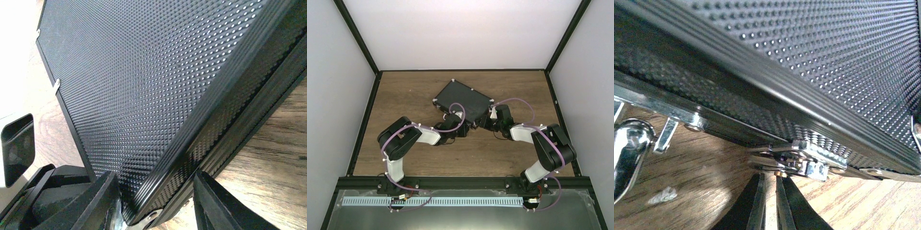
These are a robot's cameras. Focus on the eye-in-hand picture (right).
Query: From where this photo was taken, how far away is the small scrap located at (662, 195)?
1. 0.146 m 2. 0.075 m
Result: 2
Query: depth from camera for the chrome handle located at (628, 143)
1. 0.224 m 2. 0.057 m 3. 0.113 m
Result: 2
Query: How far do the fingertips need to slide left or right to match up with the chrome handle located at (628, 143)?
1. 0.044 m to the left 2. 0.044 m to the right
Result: 1
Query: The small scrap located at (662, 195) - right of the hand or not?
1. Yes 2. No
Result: 2
